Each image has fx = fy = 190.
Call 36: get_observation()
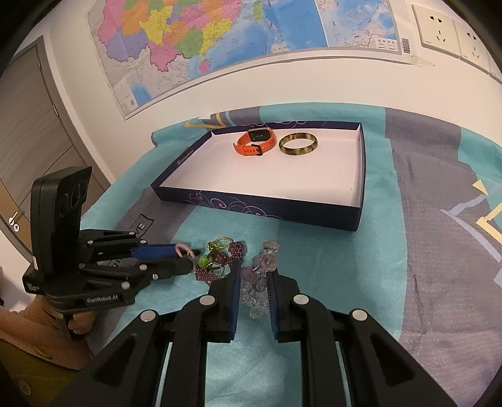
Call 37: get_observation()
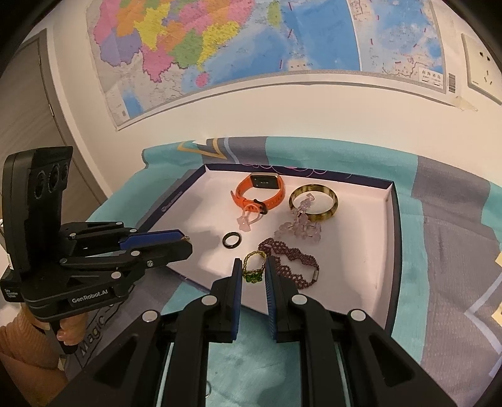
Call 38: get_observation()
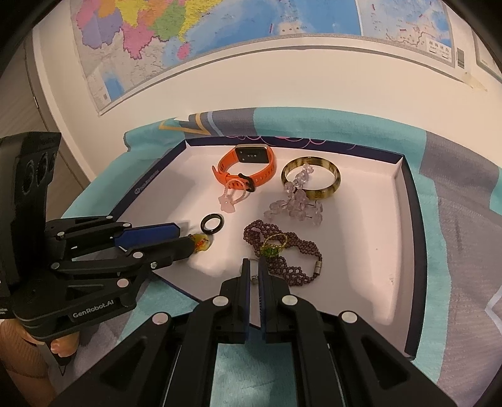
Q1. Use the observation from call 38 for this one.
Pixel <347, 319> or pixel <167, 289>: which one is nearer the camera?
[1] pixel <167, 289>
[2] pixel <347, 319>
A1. 2

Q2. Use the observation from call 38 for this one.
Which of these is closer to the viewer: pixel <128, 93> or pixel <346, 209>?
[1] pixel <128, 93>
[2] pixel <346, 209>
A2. 2

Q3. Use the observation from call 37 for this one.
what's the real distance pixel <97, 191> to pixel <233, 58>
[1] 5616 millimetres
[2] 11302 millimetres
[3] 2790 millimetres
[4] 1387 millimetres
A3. 4

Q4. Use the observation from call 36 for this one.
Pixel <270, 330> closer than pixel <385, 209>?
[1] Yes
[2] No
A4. 1

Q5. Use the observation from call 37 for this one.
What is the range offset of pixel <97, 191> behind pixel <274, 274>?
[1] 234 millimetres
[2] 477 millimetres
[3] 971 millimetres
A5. 3

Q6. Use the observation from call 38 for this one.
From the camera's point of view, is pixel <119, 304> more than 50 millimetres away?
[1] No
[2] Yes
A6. 2

